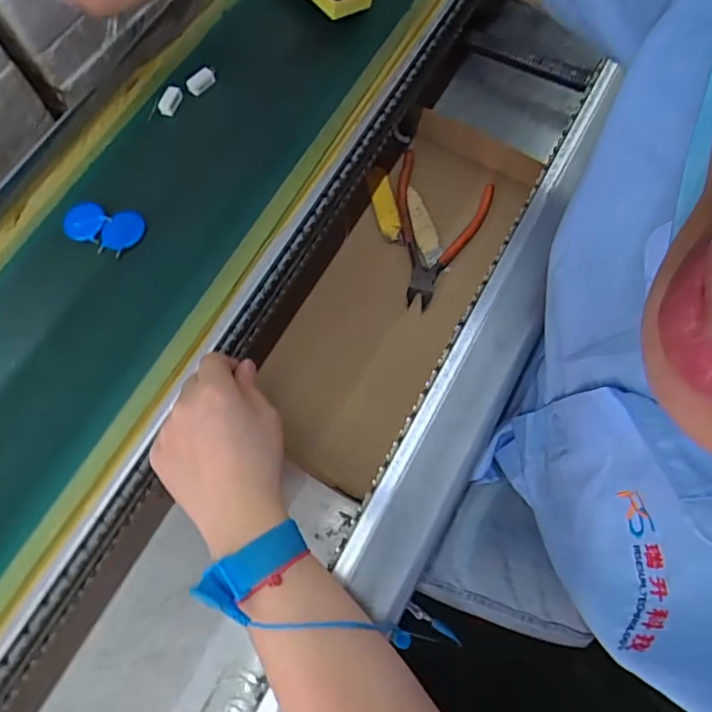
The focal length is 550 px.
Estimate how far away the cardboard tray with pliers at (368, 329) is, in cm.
51.3
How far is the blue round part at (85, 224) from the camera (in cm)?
42.1
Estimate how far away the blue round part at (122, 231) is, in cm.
41.5
